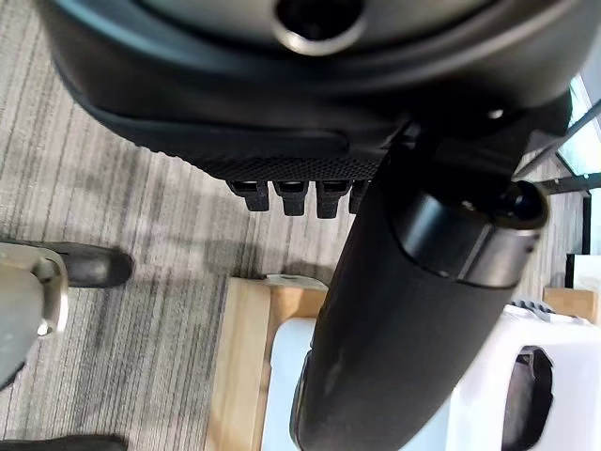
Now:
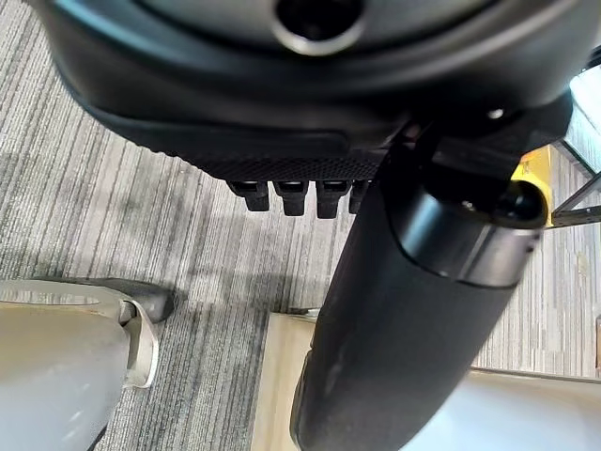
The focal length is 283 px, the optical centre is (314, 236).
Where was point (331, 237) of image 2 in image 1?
hidden
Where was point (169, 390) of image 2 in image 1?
[131, 347]
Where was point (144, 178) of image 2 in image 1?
[94, 141]
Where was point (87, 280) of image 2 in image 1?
[42, 243]
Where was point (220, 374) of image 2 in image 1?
[180, 333]
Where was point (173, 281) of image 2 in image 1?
[129, 245]
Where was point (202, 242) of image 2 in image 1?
[158, 208]
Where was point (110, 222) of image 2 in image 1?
[61, 185]
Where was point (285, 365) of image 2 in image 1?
[242, 324]
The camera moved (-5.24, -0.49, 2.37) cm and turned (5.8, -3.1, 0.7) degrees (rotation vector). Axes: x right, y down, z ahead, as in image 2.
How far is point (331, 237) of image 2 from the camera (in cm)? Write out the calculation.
In image 1: hidden, so can't triangulate
Estimated depth: about 63.4 cm
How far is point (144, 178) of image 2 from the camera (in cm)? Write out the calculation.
In image 1: (94, 141)
Lens distortion: small
Without the rotation = (94, 141) rotated by (-5.8, 3.1, -0.7) degrees = (122, 177)
Parallax in x = 122 - 144 = -22 px
Pixels from centre = 122 - 314 = -192 px
Depth = (focal length * move right - pixels from centre * move ahead) / parallax = (283 * (-5.24) - (-192) * 2.37) / (-22) = (-1482.92 - (-455.04)) / (-22) = -1027.88 / (-22) = 46.7 cm
